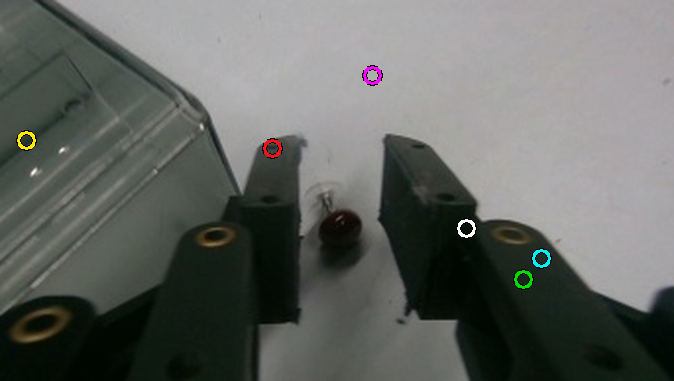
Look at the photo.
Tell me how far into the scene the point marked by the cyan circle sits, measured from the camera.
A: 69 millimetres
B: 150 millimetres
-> A
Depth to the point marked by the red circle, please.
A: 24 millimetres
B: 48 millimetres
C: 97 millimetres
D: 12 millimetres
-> C
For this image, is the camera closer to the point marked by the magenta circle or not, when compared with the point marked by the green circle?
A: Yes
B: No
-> B
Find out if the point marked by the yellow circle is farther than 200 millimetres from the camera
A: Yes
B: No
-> B
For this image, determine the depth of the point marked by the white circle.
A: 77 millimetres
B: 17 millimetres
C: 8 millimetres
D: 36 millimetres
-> A
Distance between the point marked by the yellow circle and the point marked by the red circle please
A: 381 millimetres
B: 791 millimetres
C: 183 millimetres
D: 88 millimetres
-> D
